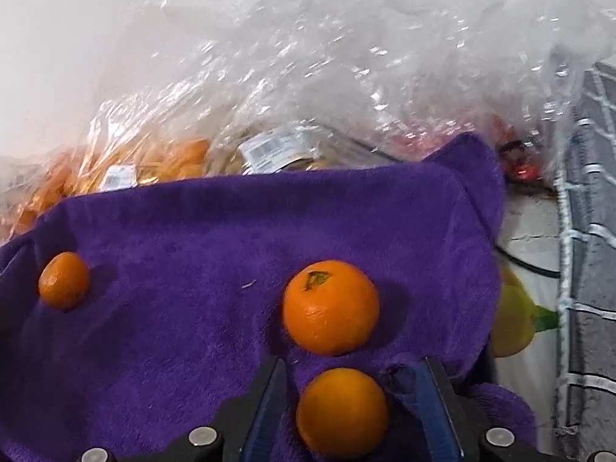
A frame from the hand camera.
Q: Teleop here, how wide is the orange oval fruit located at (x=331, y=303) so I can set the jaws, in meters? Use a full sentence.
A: The real width of the orange oval fruit located at (x=331, y=303) is roughly 0.042 m.
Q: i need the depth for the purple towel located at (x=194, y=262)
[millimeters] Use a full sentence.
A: Measured from the camera, the purple towel located at (x=194, y=262) is 227 mm away.
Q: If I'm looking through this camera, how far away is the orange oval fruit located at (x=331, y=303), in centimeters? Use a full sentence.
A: The distance from the camera to the orange oval fruit located at (x=331, y=303) is 15.2 cm.
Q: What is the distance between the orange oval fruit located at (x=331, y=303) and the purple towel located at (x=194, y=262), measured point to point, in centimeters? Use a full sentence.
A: Between the orange oval fruit located at (x=331, y=303) and the purple towel located at (x=194, y=262), the distance is 12.2 cm.
